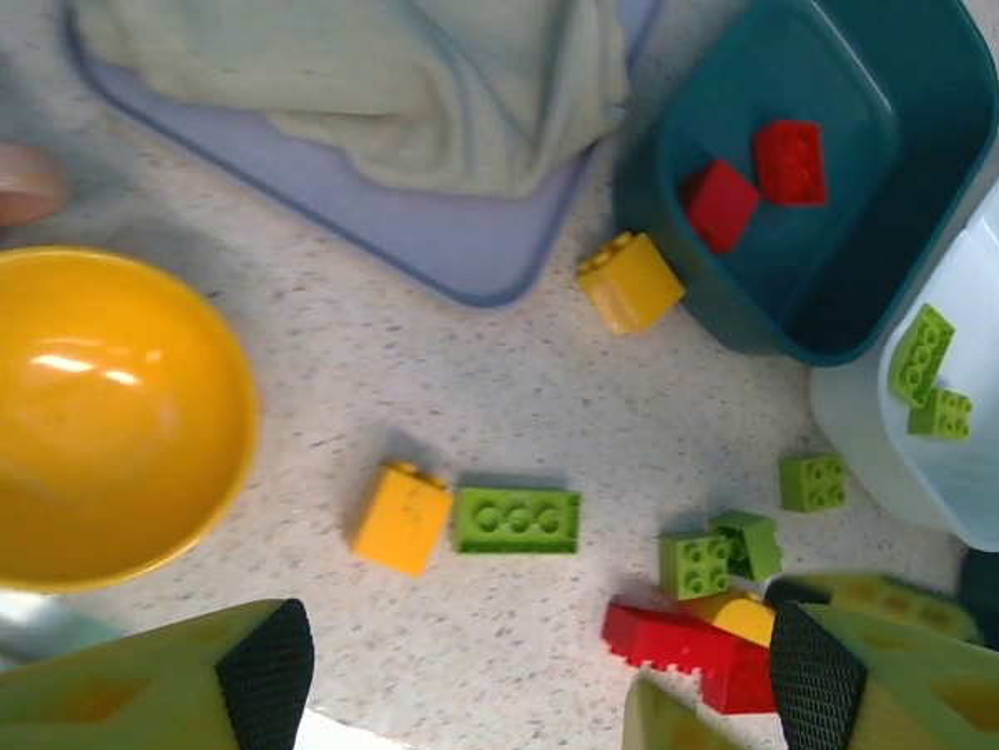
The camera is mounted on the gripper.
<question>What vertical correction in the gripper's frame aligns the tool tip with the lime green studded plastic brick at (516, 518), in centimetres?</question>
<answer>Shift 12.4 cm down.</answer>
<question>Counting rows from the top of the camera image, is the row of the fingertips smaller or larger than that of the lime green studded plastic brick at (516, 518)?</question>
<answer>The row number is larger for the fingertips.</answer>
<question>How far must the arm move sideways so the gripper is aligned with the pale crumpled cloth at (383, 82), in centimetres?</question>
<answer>Close to 6.7 cm to the left.</answer>
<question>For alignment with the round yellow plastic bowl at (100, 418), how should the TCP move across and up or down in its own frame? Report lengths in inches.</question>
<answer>Shift 6.7 in to the left and 1.8 in down.</answer>
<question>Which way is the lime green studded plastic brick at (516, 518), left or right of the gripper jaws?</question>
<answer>Should be left.</answer>
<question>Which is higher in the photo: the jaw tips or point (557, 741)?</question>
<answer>In the photo, the jaw tips appear higher than point (557, 741).</answer>
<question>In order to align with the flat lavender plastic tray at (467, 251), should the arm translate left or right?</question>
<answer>I'd say left.</answer>
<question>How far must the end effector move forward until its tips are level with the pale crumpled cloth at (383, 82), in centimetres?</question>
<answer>Looks like 22.6 cm.</answer>
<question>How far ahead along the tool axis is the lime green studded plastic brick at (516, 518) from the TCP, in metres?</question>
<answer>Roughly 0.188 m.</answer>
